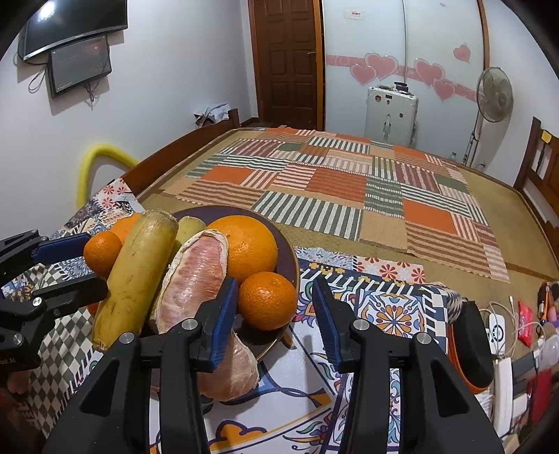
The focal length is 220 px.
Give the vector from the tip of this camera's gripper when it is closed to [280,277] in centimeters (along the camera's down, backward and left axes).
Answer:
(-0.9, -0.1, -0.3)

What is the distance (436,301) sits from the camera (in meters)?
0.149

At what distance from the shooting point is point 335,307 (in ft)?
0.297

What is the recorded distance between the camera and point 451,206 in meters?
0.546

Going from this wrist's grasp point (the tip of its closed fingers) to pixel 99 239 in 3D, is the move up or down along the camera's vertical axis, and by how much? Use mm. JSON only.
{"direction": "up", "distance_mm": 31}

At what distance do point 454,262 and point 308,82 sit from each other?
7.852 feet

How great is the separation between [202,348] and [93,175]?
4.579 feet

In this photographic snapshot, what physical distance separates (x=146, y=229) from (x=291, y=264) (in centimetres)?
11.1

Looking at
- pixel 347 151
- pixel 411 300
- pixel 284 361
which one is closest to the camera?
pixel 284 361

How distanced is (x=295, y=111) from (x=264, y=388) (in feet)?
8.883

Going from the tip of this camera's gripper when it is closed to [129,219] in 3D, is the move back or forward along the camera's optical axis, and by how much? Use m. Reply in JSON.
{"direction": "forward", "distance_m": 0.035}

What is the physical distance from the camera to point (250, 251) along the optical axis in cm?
14.5

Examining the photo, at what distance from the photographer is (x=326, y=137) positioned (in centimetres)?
99.8

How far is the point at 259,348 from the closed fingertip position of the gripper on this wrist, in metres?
0.038

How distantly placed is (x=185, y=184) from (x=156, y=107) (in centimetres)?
104.0

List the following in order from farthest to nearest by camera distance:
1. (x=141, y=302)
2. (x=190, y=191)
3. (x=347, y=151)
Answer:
(x=347, y=151), (x=190, y=191), (x=141, y=302)

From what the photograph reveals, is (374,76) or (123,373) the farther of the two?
(374,76)

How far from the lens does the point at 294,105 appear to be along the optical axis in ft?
7.409

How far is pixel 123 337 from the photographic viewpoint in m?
0.061

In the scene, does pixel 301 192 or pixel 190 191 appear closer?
pixel 301 192

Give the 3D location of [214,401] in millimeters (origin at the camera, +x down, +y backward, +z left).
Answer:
(116, -111, 40)

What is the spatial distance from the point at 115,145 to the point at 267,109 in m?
1.969

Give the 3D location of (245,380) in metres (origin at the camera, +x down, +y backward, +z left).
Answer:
(0.079, -0.095, 0.015)

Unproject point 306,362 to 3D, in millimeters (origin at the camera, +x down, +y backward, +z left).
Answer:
(92, -132, -24)

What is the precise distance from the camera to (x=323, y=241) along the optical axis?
1.568 feet

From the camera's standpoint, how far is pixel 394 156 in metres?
0.821

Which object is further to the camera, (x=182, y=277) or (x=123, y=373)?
(x=182, y=277)
